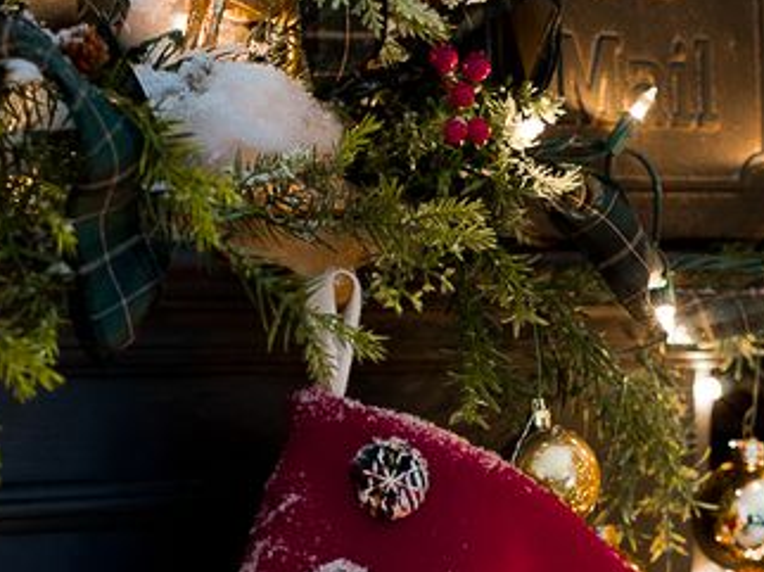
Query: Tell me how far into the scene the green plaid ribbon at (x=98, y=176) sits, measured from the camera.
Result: ~142.8 cm
